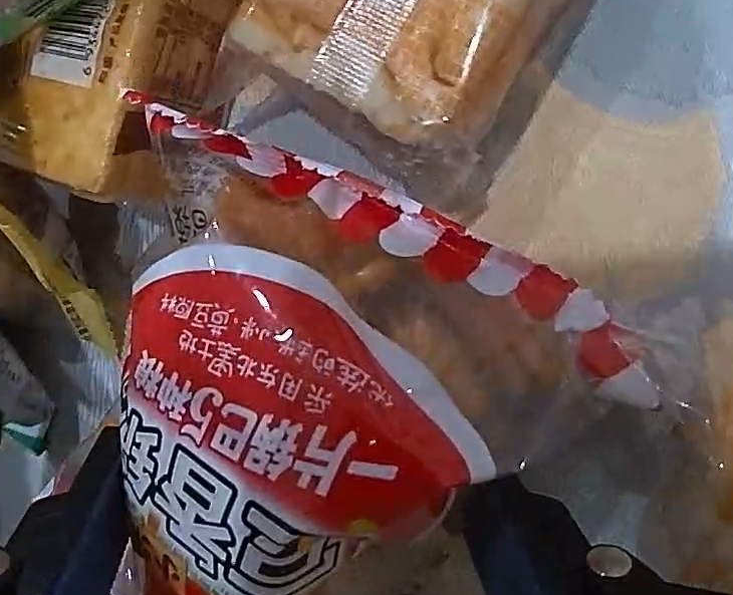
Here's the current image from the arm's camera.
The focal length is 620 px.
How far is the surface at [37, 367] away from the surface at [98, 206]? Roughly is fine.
Roughly 0.06 m.
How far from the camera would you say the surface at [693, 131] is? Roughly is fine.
Close to 0.12 m.
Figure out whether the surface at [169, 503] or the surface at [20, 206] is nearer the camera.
Closer: the surface at [169, 503]
